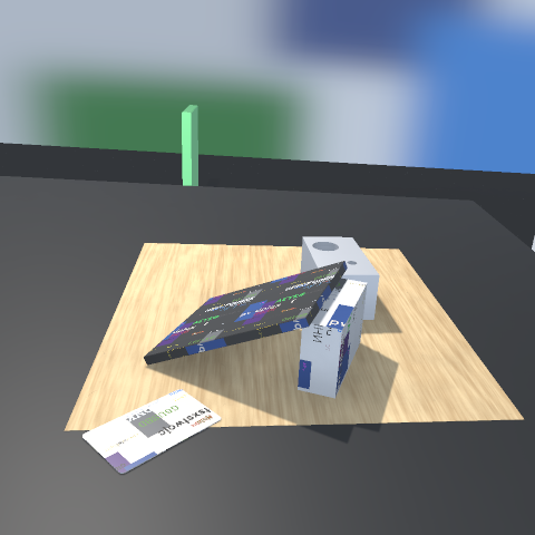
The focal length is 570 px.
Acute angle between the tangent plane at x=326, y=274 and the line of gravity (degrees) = 65
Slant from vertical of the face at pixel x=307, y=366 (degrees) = 0
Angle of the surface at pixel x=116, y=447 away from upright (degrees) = 90
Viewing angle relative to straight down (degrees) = 67
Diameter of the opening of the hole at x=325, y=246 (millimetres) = 31
